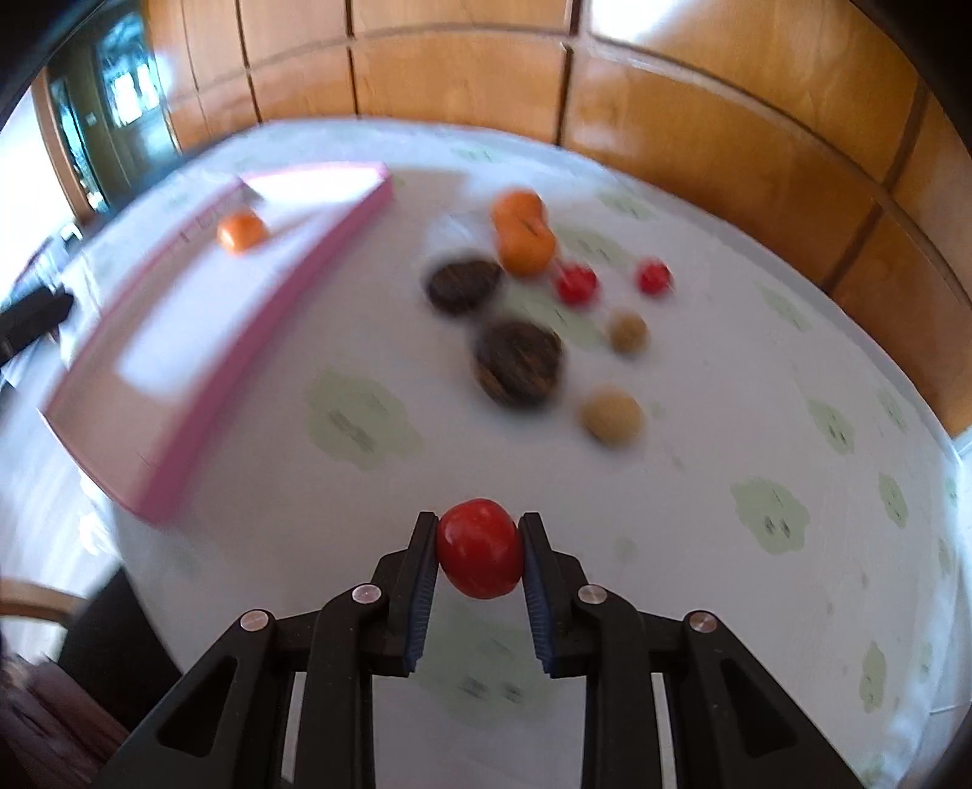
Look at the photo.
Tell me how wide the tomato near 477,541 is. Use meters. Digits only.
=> 0.025
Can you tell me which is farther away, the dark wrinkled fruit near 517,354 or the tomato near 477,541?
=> dark wrinkled fruit
